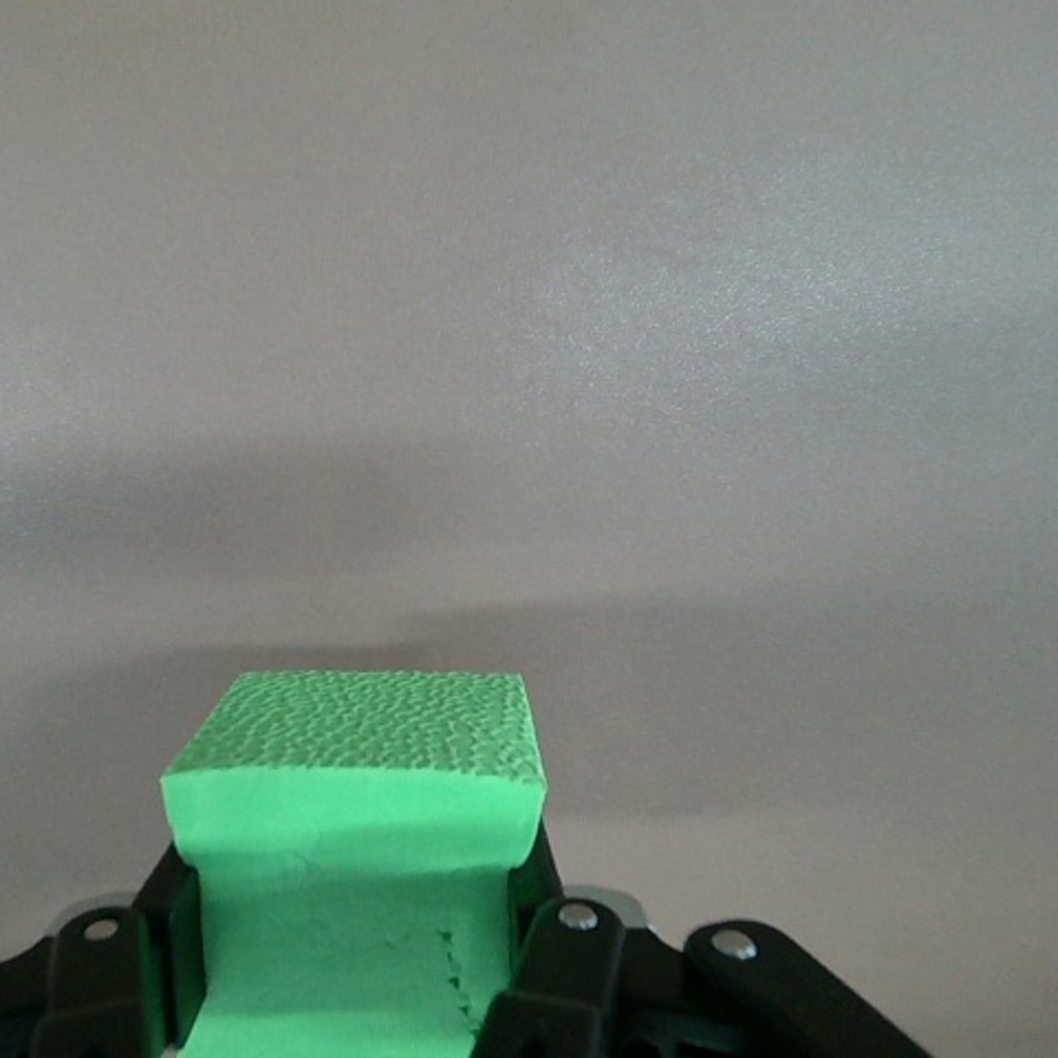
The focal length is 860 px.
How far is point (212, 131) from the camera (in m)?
0.220
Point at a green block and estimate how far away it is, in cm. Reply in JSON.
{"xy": [353, 810], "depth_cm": 12.8}
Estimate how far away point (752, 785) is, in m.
0.244
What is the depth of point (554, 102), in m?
0.218
